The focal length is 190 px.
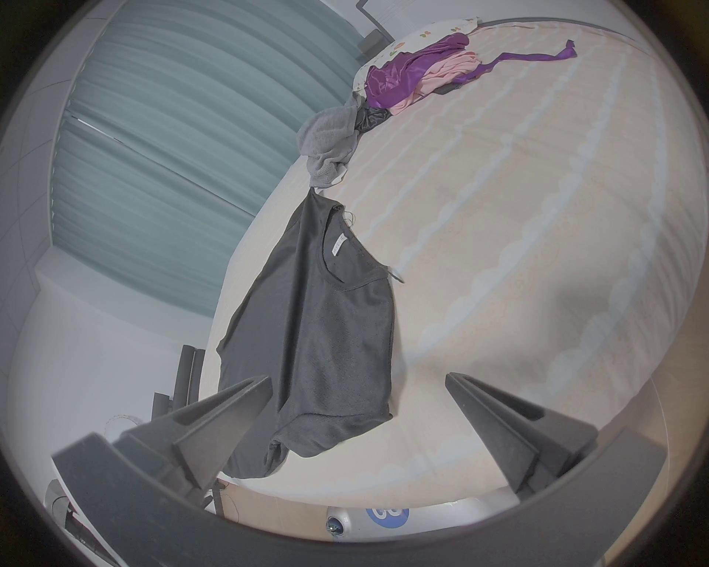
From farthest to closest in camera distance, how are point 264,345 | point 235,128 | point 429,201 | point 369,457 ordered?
point 235,128
point 264,345
point 429,201
point 369,457

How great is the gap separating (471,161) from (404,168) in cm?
9.8

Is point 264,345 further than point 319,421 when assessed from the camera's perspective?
Yes

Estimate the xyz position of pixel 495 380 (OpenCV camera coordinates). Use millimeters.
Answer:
(89, 60, 95)

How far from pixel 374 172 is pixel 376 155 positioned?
60 millimetres

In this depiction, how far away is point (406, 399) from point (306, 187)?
59.2 centimetres

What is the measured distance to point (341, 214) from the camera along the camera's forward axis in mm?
301

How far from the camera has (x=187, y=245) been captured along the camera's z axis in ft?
4.834

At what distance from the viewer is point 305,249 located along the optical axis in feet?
1.056

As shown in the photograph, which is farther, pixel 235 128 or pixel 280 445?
pixel 235 128

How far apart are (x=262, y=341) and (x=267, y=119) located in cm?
152.8

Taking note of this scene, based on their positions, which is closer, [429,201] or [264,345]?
[429,201]

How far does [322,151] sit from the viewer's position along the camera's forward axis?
365mm

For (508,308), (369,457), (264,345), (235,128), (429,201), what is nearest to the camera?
(508,308)

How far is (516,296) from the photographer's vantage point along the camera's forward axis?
103 millimetres

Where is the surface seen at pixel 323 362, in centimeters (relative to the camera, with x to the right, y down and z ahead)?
(-3.2, 8.3, 19.3)

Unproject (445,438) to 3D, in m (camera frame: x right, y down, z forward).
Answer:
(0.062, 0.104, 0.099)

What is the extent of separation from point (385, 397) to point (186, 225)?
6.749 feet

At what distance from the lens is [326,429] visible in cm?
13.9

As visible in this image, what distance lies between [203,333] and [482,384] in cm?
282.2

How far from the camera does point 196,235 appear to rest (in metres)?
1.441

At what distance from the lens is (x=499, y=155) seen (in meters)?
0.140

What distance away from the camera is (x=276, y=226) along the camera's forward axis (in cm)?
60.1
